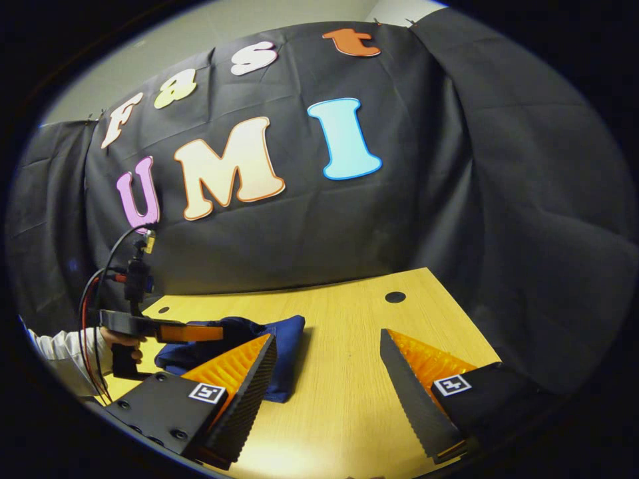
Query: Between the spot at 331,120 and the spot at 196,227, how much farther out is the latter?
(a) 0.054 m (b) 0.015 m (c) 0.029 m (d) 0.101 m
Result: (d) 0.101 m
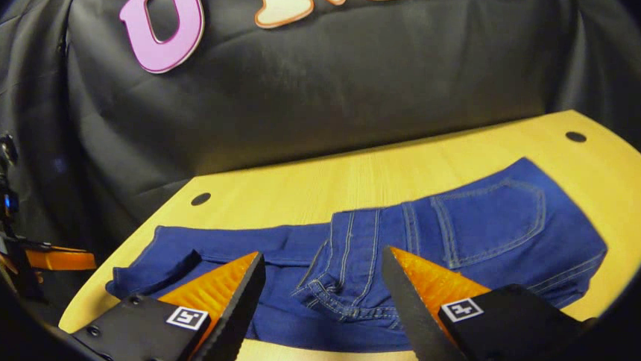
Query: Between the spot at 357,51 and the spot at 256,194, how much farther out is the latter?
(a) 0.191 m (b) 0.119 m
Result: (b) 0.119 m
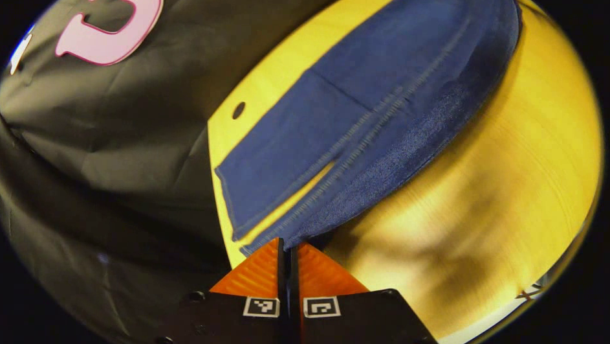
Query: Between the spot at 259,106 and the spot at 124,201, how much farther out is the latter?
(a) 0.382 m (b) 0.694 m (c) 0.211 m (d) 0.116 m
Result: (d) 0.116 m
